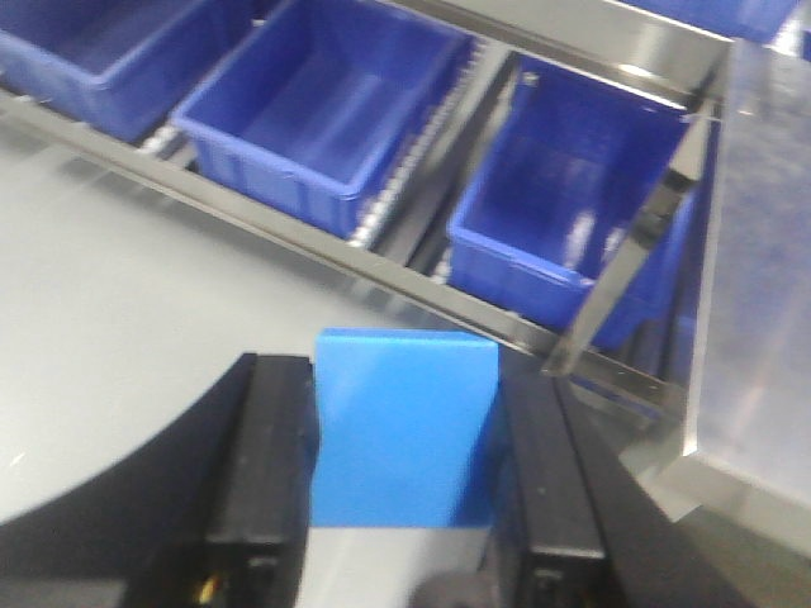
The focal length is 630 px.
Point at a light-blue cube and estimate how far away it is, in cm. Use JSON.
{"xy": [402, 443], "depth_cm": 12.0}
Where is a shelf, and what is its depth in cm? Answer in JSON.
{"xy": [268, 215], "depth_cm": 113.7}
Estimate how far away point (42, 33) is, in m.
1.29
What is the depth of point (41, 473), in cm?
98.4
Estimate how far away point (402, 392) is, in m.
0.12
